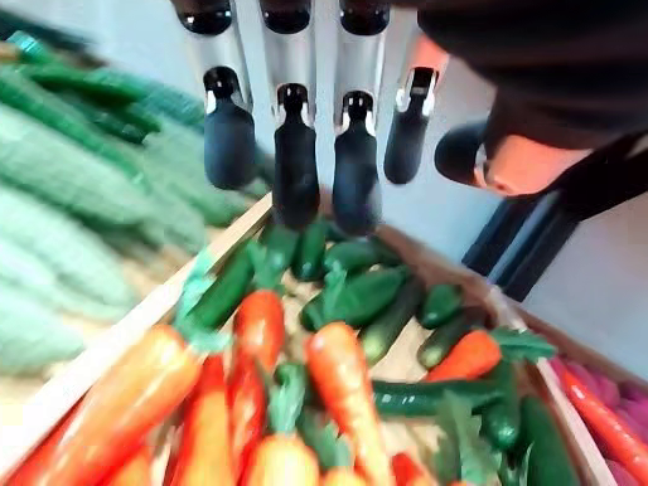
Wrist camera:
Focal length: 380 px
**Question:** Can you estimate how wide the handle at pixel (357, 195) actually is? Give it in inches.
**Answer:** 0.6 inches

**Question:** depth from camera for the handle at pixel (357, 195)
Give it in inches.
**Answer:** 5.3 inches

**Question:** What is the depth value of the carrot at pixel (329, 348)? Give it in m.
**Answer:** 0.287 metres

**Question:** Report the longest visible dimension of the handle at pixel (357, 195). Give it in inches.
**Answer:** 1.6 inches

